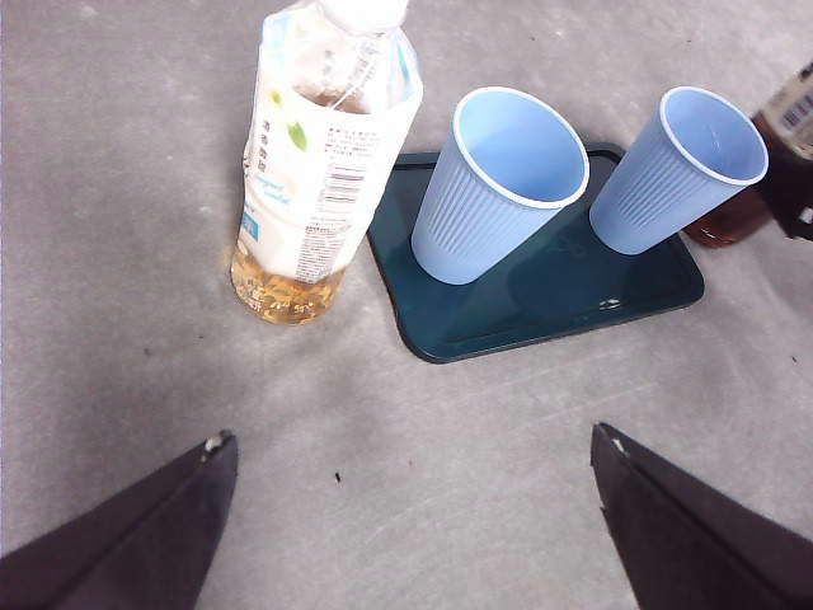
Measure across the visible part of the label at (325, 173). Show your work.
True size ≈ 5.8 cm
Edges: (246, 147), (381, 192)
Size in the image = √((381 − 246)² + (192 − 147)²) = 142 px
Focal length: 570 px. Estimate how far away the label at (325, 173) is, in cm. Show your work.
Distance = focal length × true size / size in the image = 570 × 5.8 / 142 = 23.3 cm
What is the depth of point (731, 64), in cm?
65.1
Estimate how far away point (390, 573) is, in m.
0.295
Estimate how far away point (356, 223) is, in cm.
26.1
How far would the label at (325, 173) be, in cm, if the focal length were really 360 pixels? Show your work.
Distance = focal length × true size / size in the image = 360 × 5.8 / 142 = 14.7 cm
